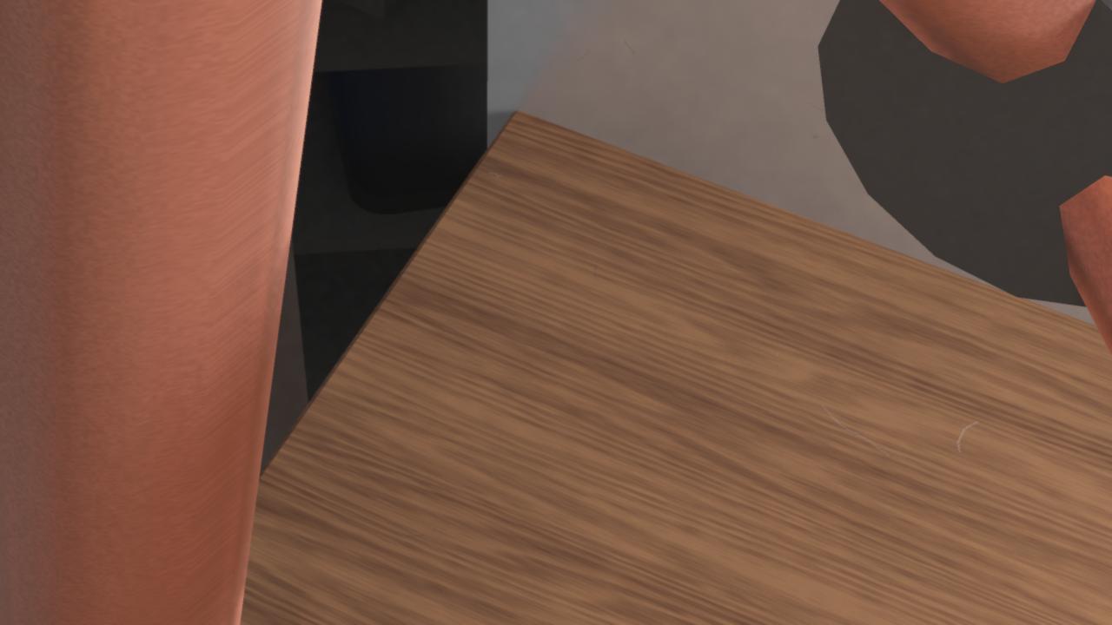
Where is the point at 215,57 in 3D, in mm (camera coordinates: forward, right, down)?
(281, -41, -31)

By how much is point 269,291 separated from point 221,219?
0.114 feet

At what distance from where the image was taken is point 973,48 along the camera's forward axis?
0.322m

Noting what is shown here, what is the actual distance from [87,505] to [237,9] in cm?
12.3

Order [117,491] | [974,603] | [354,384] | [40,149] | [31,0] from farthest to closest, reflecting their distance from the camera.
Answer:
[354,384]
[974,603]
[117,491]
[40,149]
[31,0]

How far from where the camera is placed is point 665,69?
75.7 cm

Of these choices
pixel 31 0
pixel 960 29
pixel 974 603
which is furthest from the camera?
pixel 974 603

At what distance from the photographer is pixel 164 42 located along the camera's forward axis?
0.275m

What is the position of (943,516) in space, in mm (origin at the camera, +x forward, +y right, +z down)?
(702, 118, 62)

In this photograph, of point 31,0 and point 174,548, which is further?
point 174,548

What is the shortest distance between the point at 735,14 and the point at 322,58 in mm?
828

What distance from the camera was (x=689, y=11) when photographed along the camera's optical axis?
73.3 cm

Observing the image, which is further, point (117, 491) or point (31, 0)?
point (117, 491)

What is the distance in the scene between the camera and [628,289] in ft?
2.479

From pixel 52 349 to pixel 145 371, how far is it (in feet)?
0.045

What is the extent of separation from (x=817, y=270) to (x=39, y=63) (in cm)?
50.6

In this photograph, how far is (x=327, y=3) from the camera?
1552 mm

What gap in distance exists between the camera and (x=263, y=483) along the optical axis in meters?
0.704

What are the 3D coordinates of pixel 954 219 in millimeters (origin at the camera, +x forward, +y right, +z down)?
(357, 62, -14)

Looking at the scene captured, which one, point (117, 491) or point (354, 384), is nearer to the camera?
point (117, 491)

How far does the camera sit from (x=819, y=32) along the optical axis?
713mm

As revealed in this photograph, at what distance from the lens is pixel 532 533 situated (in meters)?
0.695
